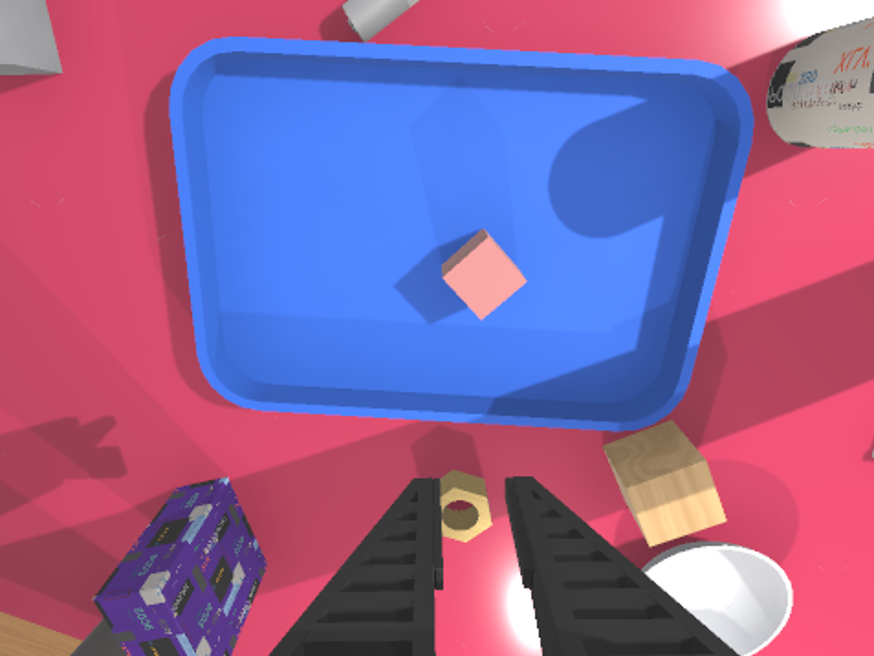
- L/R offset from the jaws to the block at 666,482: 12.7 centimeters right
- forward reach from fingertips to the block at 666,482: 15.7 centimeters
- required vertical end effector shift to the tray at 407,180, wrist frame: 4.0 centimeters up
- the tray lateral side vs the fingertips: left
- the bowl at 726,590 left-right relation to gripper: right
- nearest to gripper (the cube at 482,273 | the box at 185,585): the cube
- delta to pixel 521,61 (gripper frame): 3.3 centimeters right; 9.4 centimeters up; 18.6 centimeters forward
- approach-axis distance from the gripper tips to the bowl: 19.3 centimeters
